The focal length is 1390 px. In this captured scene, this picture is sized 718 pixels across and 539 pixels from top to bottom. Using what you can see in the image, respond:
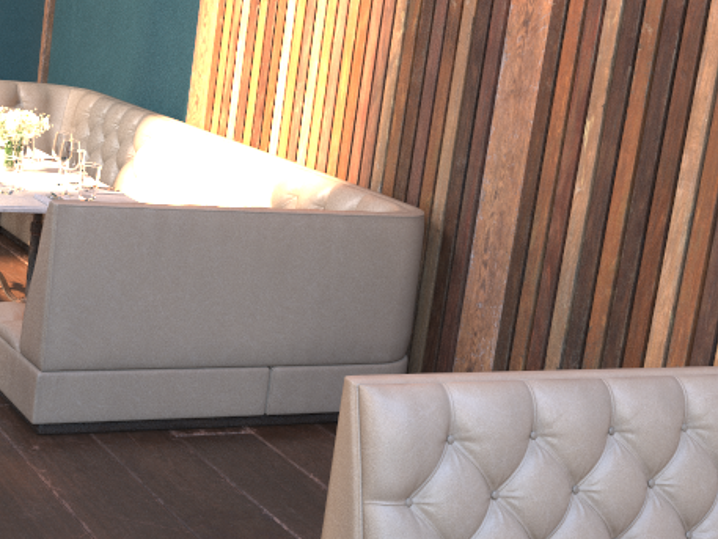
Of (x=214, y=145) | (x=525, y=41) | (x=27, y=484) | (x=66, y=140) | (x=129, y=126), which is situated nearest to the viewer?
(x=27, y=484)

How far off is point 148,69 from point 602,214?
13.7 ft

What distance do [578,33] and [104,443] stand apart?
2262 mm

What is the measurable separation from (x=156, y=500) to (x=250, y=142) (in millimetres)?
3032

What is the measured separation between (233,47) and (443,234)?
2.14m

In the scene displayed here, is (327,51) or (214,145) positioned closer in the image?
(327,51)

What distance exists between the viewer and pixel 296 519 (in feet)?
14.9

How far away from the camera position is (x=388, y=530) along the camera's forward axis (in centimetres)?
308

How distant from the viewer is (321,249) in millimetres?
5352

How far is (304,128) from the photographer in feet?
22.1

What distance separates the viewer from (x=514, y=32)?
543 centimetres

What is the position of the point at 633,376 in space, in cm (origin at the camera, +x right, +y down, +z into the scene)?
(68, 26, 356)

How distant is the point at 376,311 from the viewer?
5559 mm

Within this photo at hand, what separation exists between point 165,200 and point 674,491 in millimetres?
4355

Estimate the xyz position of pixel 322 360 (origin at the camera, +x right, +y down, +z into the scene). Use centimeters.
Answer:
(-14, 36, 548)

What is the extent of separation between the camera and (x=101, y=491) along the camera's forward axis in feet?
14.8

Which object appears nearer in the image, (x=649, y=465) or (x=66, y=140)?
(x=649, y=465)

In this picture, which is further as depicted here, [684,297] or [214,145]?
[214,145]

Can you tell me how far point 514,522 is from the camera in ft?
10.7

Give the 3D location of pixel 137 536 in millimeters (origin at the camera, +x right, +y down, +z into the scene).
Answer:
(-675, 815, 4217)

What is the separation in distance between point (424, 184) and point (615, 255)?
1.16 m

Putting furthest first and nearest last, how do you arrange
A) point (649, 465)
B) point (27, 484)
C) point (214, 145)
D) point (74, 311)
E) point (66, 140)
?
point (214, 145)
point (66, 140)
point (74, 311)
point (27, 484)
point (649, 465)

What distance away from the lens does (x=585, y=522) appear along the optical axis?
3369mm
